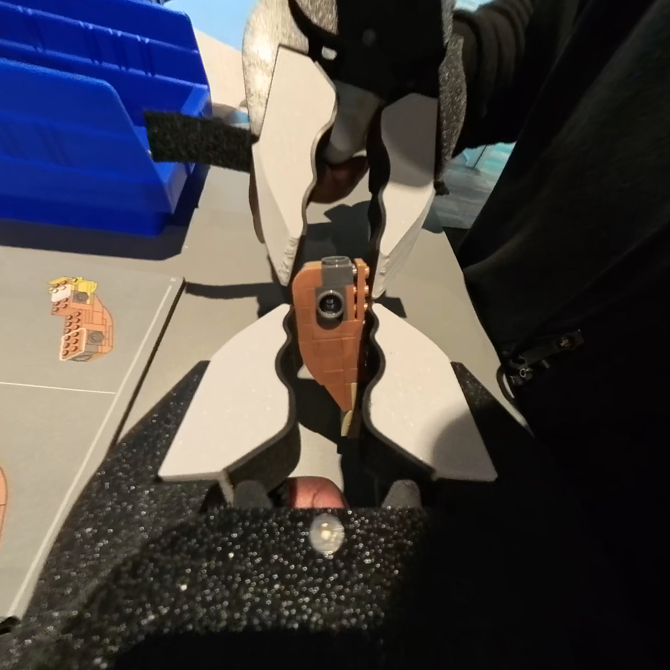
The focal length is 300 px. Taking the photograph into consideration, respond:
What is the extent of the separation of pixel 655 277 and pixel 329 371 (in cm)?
16.4

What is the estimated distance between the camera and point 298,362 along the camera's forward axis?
0.197 metres

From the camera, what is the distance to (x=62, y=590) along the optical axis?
4.6 centimetres

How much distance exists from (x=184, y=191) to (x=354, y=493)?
0.971 ft

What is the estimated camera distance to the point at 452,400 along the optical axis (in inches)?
3.14

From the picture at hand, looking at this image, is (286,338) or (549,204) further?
(549,204)

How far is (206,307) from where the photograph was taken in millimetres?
207

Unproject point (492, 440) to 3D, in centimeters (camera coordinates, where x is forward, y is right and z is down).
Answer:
(7.0, 3.7, 2.5)

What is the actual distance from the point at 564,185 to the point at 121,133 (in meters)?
0.279

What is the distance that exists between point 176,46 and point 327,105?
11.42 inches

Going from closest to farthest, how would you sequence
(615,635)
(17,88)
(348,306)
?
(615,635)
(348,306)
(17,88)

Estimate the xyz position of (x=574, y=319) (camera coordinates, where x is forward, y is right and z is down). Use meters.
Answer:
(0.181, 0.145, -0.010)

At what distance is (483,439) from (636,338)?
0.474ft

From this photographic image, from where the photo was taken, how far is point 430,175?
0.131m

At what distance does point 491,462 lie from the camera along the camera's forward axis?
65mm

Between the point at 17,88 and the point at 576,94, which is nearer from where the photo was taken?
the point at 17,88

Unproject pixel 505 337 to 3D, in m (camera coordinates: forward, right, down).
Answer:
(0.238, 0.136, 0.002)

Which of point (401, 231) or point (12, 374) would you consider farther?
point (12, 374)

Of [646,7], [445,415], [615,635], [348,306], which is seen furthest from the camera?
[646,7]

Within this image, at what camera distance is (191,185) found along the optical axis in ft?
0.944

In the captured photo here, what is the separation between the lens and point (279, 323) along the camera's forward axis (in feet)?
0.364

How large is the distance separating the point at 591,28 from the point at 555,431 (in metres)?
0.269

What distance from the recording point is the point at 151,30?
274 mm
